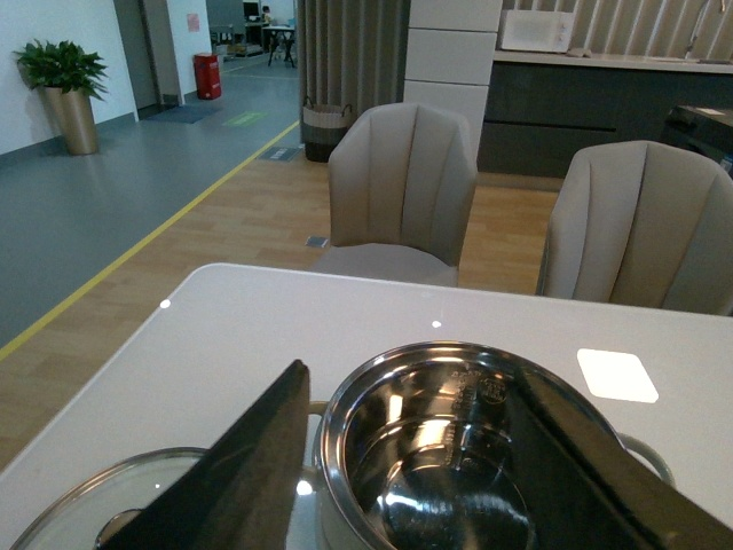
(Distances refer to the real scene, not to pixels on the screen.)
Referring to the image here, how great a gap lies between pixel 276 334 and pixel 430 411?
32.1 centimetres

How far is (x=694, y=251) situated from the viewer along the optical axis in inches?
43.67

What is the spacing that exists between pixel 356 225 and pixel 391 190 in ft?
0.542

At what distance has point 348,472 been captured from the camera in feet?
1.206

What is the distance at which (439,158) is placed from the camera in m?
1.440

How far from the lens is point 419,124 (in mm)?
1468

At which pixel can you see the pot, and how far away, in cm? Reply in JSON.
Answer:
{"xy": [447, 460], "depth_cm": 44.3}

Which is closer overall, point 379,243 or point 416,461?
point 416,461

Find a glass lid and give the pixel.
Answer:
(86,504)

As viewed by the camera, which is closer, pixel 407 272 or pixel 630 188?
pixel 630 188

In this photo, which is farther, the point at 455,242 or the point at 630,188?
the point at 455,242

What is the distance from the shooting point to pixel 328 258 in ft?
4.963

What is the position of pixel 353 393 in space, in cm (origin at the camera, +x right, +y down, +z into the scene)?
(-1.0, 9.7, 39.8)

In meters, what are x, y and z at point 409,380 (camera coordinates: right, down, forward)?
(0.042, 0.093, 0.430)

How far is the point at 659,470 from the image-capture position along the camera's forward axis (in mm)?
357

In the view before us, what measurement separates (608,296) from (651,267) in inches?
4.79

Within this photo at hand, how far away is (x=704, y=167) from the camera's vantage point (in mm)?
1099

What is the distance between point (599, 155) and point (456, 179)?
1.326 feet

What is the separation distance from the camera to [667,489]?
0.066 m
